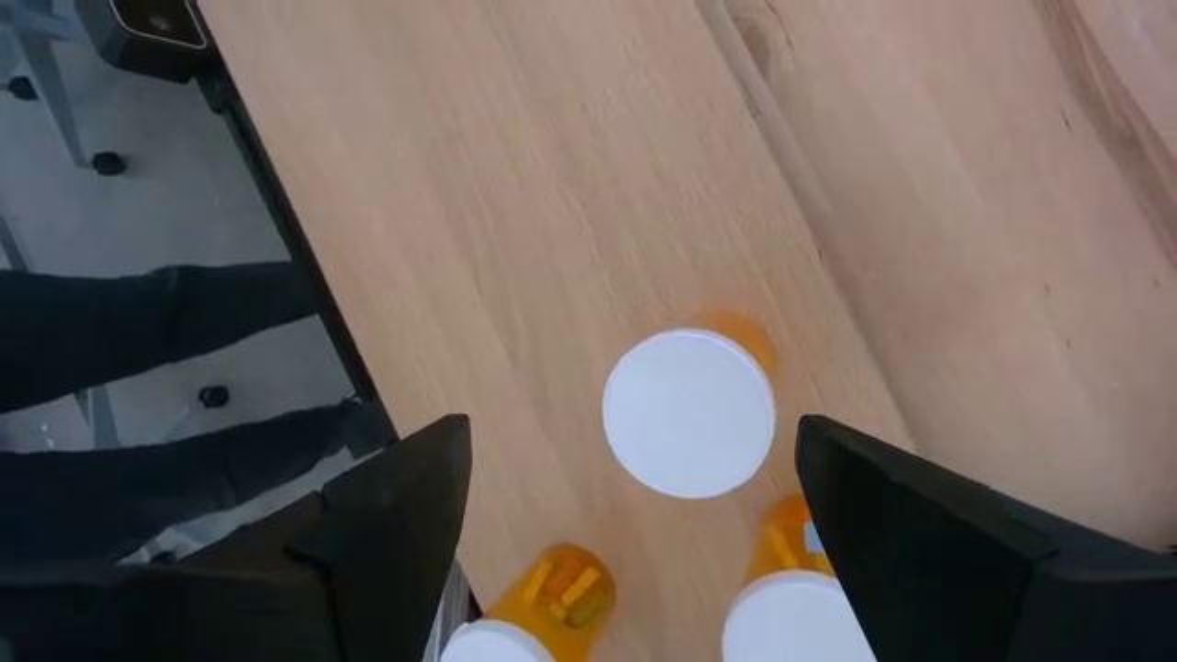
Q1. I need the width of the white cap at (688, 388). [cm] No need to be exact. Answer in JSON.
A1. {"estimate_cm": 4}

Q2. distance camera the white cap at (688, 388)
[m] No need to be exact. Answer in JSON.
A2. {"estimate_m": 0.15}

